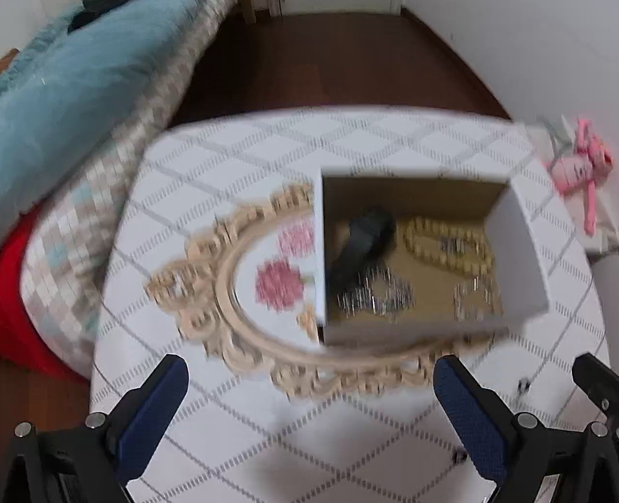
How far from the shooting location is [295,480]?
7.30 inches

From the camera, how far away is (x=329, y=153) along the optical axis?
332mm

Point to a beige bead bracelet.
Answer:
(448,242)

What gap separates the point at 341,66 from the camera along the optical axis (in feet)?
3.974

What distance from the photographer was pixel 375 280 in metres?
0.258

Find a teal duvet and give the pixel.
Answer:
(38,98)

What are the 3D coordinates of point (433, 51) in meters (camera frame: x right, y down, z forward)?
(0.701, -1.154, 1.325)

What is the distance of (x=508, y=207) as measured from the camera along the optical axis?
22.8cm

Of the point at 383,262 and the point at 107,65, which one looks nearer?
the point at 383,262

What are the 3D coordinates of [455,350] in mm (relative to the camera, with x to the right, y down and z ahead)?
(126, 84, 227)

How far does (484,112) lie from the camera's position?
3.475 ft

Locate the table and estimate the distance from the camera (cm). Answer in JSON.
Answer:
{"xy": [258, 473], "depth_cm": 18.9}

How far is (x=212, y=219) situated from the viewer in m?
0.299

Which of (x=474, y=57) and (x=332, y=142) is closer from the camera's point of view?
(x=332, y=142)

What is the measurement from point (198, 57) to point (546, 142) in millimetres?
989

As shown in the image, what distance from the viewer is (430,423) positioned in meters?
0.200

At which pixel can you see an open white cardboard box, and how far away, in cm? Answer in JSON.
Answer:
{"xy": [516, 254], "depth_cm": 21.8}

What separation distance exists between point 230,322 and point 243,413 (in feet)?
0.261

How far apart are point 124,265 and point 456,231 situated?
347 mm

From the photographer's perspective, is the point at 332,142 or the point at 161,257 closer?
the point at 161,257

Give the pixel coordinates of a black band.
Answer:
(362, 242)

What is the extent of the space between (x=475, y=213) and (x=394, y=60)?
137.4 centimetres
